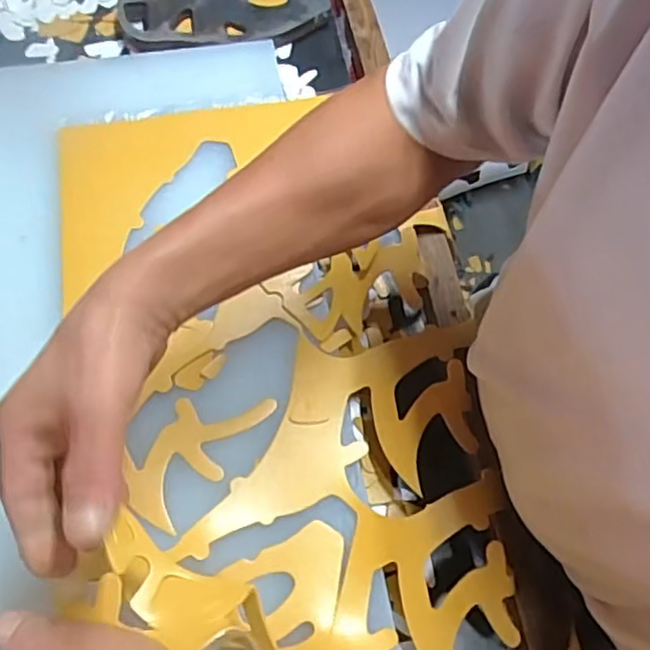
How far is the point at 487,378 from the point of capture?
0.43 meters

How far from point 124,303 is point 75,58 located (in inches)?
19.27

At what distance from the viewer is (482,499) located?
46.9cm

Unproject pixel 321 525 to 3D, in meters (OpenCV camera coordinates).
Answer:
(-0.002, 0.153, 0.479)

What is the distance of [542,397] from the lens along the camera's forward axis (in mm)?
350

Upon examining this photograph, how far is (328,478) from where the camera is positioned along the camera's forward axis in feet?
1.62

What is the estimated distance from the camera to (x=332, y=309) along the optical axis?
0.55 metres

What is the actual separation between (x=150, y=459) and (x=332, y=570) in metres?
0.16

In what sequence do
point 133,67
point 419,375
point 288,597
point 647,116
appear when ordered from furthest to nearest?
point 133,67 → point 419,375 → point 288,597 → point 647,116

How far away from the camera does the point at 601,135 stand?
26.9 cm

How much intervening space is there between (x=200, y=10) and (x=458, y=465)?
1.800 feet

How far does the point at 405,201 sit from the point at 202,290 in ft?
0.44

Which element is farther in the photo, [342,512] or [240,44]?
[240,44]

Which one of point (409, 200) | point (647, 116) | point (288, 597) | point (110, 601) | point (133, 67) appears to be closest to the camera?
point (647, 116)

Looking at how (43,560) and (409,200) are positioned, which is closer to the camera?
(43,560)

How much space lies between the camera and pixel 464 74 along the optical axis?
323 millimetres

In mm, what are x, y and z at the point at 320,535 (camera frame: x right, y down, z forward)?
(-3, 160, 476)

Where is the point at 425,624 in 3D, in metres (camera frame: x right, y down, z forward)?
(0.071, 0.212, 0.447)

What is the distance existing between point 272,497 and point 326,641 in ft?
0.36

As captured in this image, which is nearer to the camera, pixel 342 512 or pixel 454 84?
pixel 454 84

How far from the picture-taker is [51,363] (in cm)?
32.1

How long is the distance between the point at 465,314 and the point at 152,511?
1.028ft

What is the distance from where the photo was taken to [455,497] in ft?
1.53
